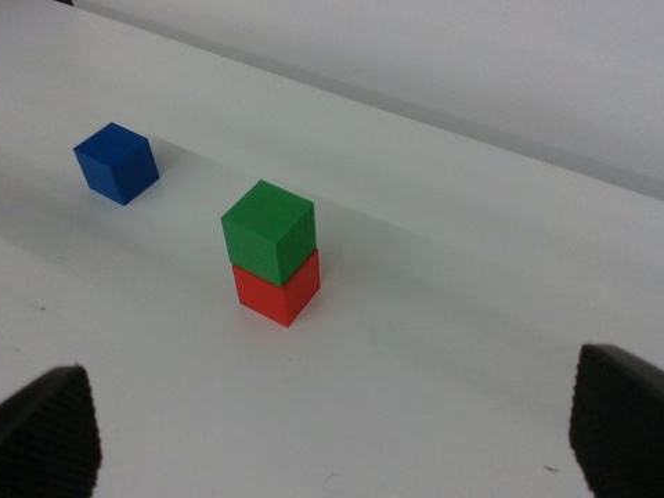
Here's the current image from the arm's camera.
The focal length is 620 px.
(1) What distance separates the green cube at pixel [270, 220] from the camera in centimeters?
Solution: I'd estimate 44.7 centimetres.
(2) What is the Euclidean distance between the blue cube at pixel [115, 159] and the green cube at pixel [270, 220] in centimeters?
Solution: My estimate is 21.7 centimetres.
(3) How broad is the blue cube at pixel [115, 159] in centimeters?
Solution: 7.2 centimetres or so.
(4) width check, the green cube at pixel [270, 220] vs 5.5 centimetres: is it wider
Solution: Yes.
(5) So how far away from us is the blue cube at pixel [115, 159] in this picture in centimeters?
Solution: 58.7 centimetres.
